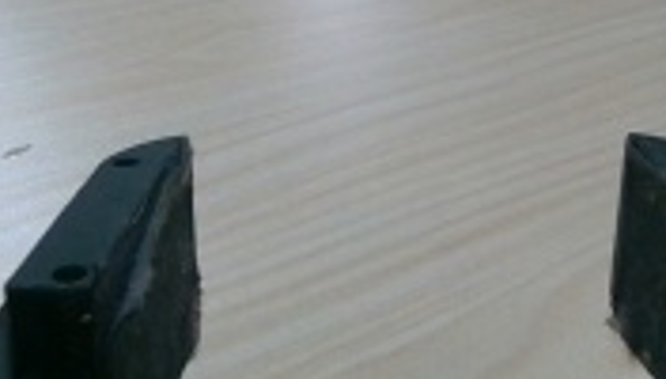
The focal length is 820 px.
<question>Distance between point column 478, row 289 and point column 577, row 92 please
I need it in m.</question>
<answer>about 0.108 meters</answer>
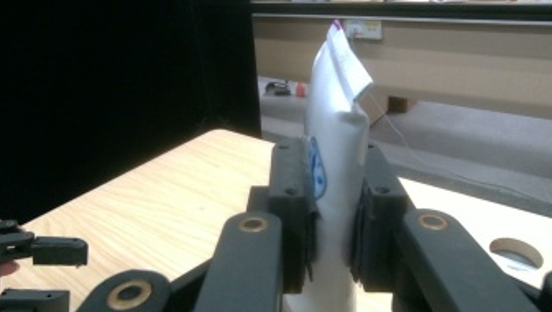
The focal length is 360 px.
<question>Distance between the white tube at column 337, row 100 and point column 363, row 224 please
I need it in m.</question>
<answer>about 0.028 meters</answer>
